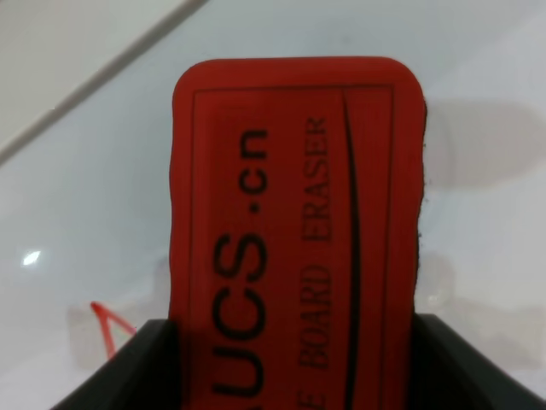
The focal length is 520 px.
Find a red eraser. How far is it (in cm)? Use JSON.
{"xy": [296, 166], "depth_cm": 10.1}
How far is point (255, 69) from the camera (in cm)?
10.2
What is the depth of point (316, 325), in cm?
10.1
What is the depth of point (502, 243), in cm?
17.8
